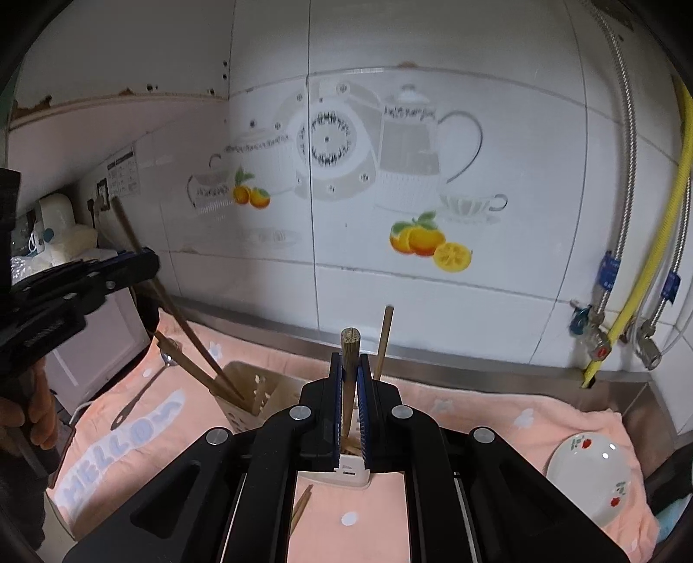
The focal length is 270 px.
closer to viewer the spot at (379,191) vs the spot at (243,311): the spot at (379,191)
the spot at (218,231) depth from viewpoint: 38.4 cm
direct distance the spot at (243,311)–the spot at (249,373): 17.1 cm
